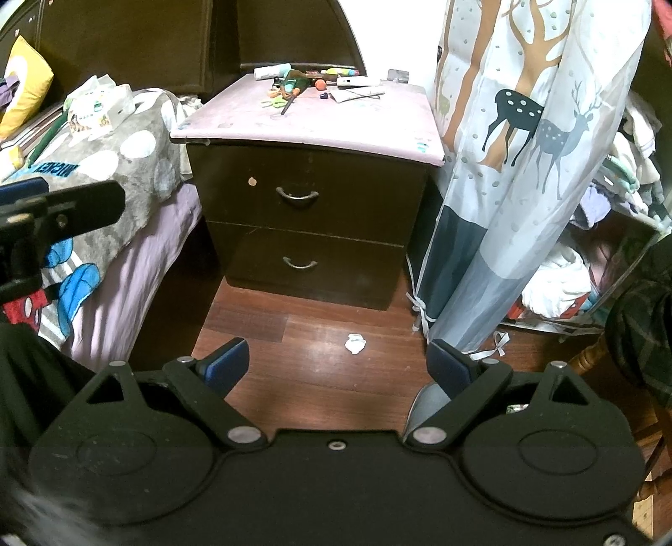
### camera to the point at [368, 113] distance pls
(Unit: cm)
52.4 cm

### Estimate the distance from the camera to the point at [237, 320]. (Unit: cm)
80.1 cm

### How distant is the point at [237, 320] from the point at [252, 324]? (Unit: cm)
4.2 cm

